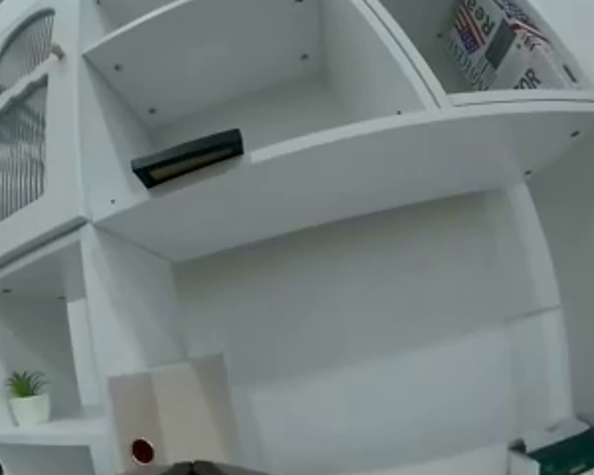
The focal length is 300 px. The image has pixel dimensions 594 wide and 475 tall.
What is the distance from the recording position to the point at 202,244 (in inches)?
19.01

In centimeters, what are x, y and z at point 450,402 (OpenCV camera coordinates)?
(28.6, 26.5, 47.7)

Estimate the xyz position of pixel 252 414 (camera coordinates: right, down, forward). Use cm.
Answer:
(-6.5, 31.5, 47.4)

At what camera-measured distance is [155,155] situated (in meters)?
0.282

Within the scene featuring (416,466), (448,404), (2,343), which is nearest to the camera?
(2,343)

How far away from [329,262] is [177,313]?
28.5cm

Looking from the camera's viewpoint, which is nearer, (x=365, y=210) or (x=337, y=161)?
(x=337, y=161)

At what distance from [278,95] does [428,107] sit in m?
0.377

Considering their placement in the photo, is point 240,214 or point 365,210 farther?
point 365,210

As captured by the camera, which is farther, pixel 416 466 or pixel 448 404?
pixel 448 404

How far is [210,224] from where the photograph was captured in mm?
417

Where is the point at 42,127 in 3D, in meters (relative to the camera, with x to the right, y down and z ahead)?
(-0.353, -0.191, 0.343)

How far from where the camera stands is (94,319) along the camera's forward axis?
25.7 cm

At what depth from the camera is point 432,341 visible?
0.511 m

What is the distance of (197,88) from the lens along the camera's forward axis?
1.860 ft

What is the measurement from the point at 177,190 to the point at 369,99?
32.1 cm

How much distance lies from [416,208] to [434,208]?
0.034 meters

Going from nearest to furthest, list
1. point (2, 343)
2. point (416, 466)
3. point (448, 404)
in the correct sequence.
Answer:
point (2, 343) → point (416, 466) → point (448, 404)

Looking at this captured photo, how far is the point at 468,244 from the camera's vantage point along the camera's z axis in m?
0.560

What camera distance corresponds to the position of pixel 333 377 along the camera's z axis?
494 millimetres

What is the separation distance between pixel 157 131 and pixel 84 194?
37.0cm

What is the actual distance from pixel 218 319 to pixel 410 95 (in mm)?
447

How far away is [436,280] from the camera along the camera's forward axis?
0.542 meters
